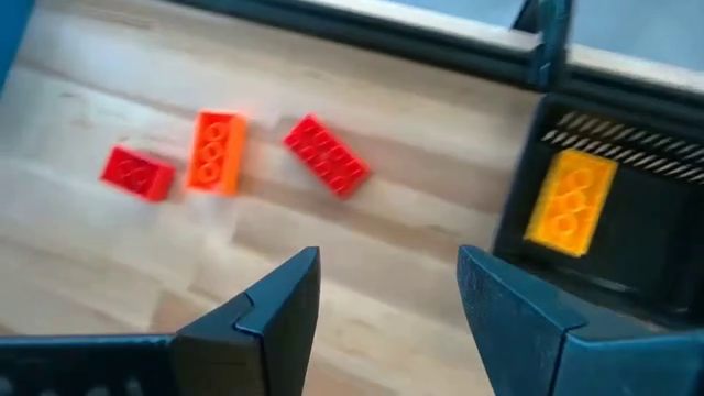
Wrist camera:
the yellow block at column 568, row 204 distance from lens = 240 millimeters
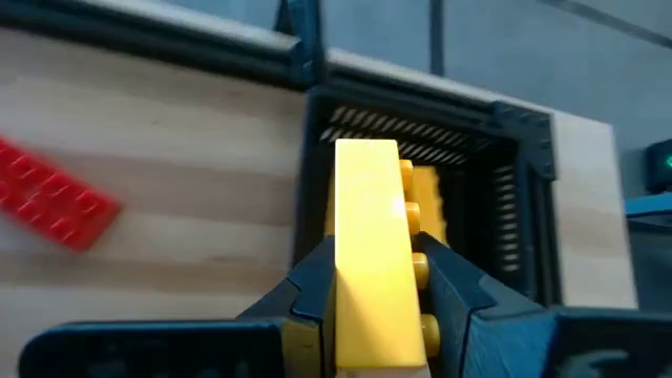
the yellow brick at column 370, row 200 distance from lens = 96 millimeters
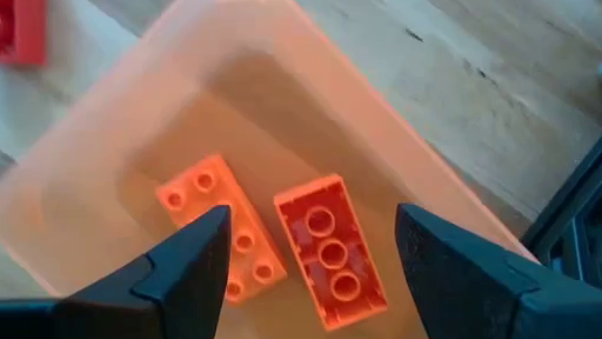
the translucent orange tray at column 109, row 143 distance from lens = 188 millimeters
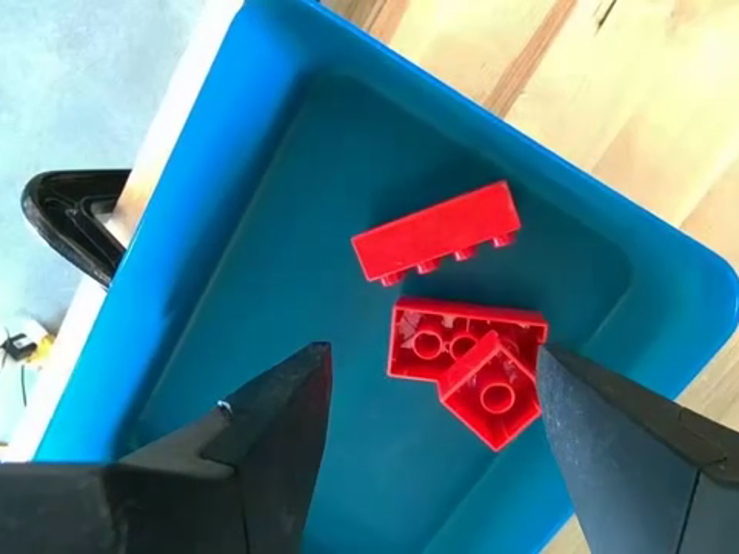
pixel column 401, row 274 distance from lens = 208 millimeters
